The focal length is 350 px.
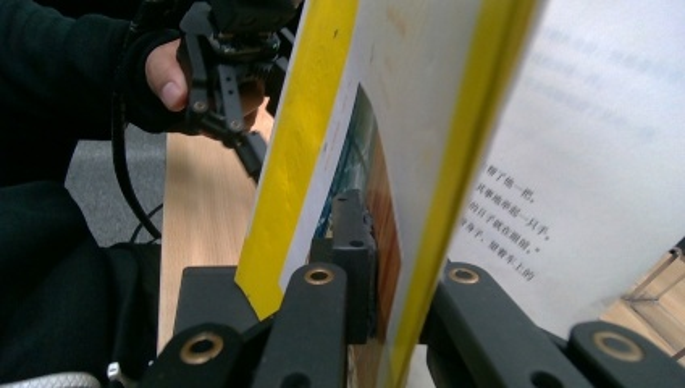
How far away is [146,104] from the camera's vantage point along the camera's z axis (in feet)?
0.941

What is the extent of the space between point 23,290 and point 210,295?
0.380ft

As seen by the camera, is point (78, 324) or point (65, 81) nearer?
point (78, 324)

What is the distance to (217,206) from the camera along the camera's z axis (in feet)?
1.101

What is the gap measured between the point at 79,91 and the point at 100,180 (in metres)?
1.134

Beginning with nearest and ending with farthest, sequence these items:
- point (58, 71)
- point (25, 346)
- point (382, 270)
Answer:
point (382, 270) → point (25, 346) → point (58, 71)

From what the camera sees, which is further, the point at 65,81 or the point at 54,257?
the point at 65,81

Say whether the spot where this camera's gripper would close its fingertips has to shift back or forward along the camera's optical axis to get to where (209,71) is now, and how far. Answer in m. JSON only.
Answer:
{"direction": "forward", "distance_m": 0.107}

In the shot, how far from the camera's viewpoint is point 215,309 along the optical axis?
0.211m

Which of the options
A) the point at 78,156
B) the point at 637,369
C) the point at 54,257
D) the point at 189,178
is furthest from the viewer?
the point at 78,156

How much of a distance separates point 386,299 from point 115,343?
9.05 inches

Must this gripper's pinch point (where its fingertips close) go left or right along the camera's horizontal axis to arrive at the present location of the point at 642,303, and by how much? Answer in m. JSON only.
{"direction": "right", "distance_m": 0.300}

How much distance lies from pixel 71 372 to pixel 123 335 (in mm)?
37

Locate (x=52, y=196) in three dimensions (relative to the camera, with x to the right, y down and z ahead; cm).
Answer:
(-23.4, 0.2, 28.1)

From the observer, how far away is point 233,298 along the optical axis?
21.9 centimetres

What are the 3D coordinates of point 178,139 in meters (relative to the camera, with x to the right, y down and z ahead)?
(-0.193, -0.064, 0.415)

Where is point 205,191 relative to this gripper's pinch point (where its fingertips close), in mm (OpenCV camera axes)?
(-144, -9, 237)

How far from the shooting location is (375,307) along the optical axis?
7.9 centimetres

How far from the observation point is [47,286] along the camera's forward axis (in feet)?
0.746

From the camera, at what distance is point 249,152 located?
0.698ft

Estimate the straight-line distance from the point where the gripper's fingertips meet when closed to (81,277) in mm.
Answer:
236

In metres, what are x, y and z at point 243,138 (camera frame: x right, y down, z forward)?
(-0.059, -0.033, 0.211)

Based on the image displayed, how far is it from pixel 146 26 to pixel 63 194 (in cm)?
15.8

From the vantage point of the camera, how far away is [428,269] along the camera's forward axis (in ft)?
0.197

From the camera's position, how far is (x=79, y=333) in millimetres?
213

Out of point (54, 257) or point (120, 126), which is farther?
point (120, 126)

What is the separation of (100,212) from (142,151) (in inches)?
12.75
